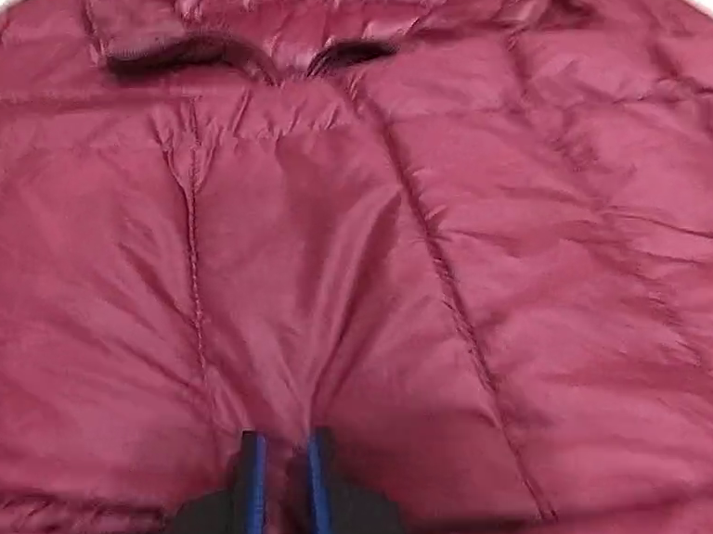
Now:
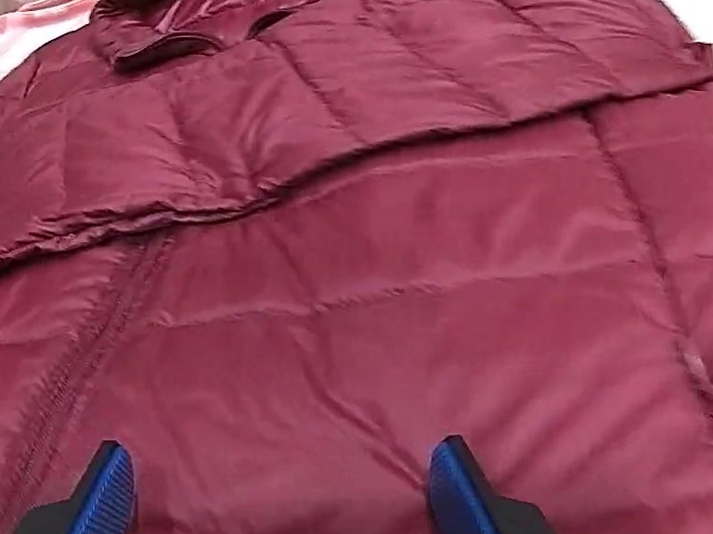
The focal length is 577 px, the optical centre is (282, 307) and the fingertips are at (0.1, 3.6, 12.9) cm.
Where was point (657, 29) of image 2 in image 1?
out of view
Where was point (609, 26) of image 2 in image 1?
out of view
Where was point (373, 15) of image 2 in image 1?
[537, 108]
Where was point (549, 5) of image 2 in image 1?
out of view
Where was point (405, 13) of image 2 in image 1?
[587, 124]
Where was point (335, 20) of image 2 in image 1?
[471, 96]
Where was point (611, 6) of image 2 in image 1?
out of view
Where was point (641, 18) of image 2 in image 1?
out of view
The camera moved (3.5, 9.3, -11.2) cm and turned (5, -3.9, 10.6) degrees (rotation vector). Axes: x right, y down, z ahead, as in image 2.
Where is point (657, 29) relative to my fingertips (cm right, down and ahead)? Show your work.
Match in image 1: out of view, so can't triangulate
Estimated depth ≈ 20.8 cm
Right of the camera ≈ 17.9 cm
Down from the camera ≈ -13.3 cm
From the fingertips = (right, down, depth) − fingertips = (17.9, -13.3, 20.8) − (0.1, 3.6, 12.9) = (17.8, -16.9, 7.9) cm
Would closing now pinch that exact spot? no
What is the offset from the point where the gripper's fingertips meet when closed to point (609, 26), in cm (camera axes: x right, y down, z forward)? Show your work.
Match in image 1: out of view, so can't triangulate
Estimated depth ≈ 22.2 cm
Right of the camera ≈ 15.9 cm
Down from the camera ≈ -13.7 cm
From the fingertips = (right, down, depth) − fingertips = (15.9, -13.7, 22.2) − (0.1, 3.6, 12.9) = (15.8, -17.3, 9.3) cm
Would closing now pinch that exact spot? no
